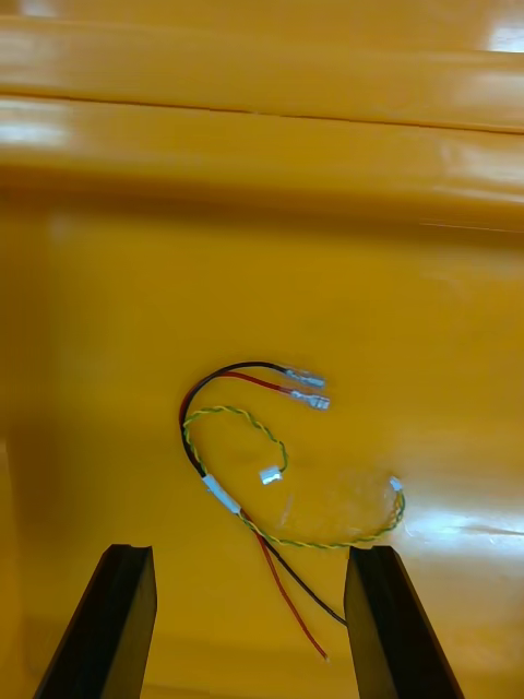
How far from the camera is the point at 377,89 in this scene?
3.69 inches

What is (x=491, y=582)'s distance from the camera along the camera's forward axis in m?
0.213

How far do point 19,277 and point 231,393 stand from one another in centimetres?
10.1

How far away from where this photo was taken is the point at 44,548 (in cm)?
22.0

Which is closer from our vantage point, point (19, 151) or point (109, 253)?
point (19, 151)

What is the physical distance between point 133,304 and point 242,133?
0.098 m

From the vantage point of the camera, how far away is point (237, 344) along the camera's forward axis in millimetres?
181

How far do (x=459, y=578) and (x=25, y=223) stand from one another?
0.845ft

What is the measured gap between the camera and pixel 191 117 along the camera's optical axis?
97mm

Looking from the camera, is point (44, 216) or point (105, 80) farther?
point (44, 216)

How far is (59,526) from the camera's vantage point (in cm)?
21.5

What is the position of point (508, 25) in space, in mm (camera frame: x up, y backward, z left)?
(107, -141, -84)

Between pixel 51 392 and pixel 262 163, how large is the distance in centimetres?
14.5

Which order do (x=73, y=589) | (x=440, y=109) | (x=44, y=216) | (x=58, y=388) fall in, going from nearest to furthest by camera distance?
(x=440, y=109) → (x=44, y=216) → (x=58, y=388) → (x=73, y=589)

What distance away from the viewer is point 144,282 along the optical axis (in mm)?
175

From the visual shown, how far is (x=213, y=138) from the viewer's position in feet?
0.320

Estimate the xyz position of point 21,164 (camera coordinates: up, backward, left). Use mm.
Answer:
(44, -101, 55)

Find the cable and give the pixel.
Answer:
(271, 477)
